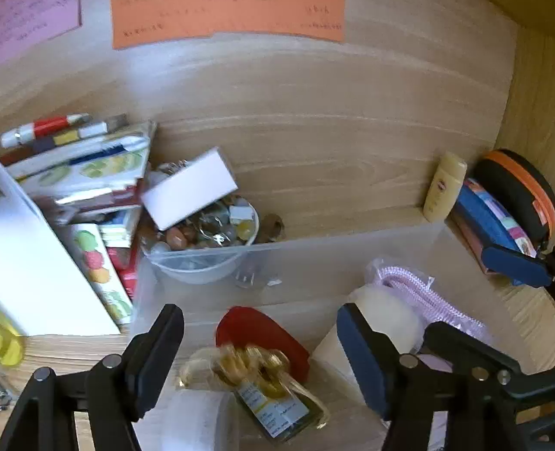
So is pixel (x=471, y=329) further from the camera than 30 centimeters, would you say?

No.

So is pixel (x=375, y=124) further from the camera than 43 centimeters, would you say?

No.

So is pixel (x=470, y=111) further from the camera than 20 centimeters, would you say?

Yes.

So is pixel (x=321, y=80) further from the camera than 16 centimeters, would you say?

Yes.

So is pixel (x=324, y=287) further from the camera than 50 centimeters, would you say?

No.

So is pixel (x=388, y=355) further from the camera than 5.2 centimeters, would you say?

Yes.

